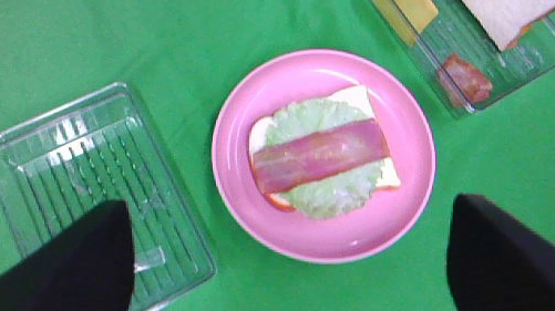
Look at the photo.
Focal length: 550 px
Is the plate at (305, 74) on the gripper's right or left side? Right.
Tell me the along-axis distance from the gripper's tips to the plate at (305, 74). 0.421 m.
